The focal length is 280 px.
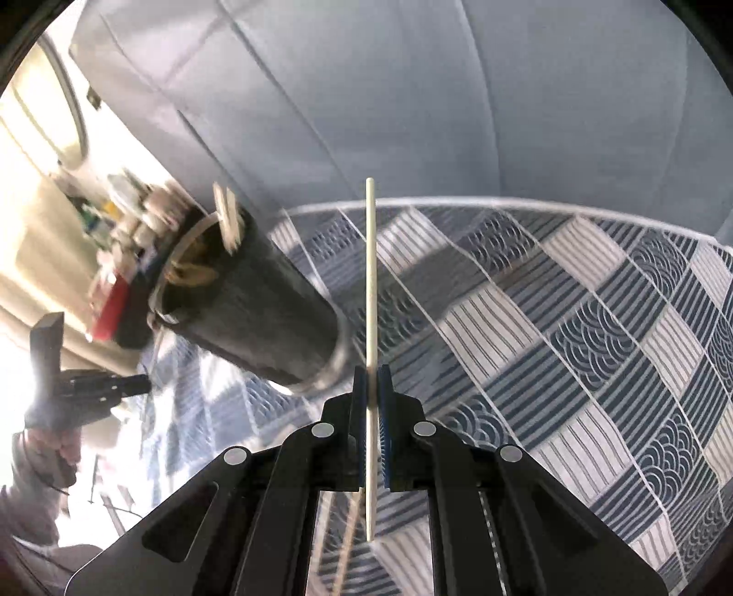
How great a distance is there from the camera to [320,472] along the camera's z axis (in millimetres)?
68

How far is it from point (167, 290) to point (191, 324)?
7.0cm

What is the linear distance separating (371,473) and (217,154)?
47.3 cm

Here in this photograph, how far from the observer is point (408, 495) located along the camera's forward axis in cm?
19.4

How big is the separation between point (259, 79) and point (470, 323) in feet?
1.150

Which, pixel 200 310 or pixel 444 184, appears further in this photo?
pixel 444 184

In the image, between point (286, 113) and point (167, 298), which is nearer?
point (167, 298)

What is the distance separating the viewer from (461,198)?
31.9cm

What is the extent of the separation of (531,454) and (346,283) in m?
0.264

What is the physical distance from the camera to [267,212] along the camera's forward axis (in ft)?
1.581

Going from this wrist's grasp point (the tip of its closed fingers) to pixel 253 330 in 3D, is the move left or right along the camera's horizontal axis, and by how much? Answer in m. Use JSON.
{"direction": "left", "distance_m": 0.080}

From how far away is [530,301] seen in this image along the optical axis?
23.5 centimetres

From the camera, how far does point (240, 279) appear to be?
16.5 cm

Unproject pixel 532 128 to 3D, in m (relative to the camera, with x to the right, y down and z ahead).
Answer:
(0.159, -0.169, 0.194)

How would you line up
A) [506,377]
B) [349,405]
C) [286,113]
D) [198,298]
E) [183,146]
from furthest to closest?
1. [183,146]
2. [286,113]
3. [506,377]
4. [198,298]
5. [349,405]

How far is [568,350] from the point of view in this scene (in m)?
0.200

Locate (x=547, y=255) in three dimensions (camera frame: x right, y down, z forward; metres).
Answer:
(0.192, -0.052, 0.249)

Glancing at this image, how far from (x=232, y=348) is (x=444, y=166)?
0.282 m

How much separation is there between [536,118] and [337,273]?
285mm

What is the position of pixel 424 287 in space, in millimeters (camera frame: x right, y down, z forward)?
(62, -18, 288)

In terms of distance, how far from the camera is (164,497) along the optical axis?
0.887ft

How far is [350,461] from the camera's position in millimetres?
71

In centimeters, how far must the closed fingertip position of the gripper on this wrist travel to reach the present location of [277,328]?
10.1

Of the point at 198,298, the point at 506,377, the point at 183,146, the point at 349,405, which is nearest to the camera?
the point at 349,405

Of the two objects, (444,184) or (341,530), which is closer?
(341,530)

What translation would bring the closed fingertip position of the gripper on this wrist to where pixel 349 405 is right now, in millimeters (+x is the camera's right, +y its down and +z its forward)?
(-7, -2, -35)

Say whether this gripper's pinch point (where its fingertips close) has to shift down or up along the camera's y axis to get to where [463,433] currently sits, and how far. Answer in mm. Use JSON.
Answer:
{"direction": "down", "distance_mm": 68}
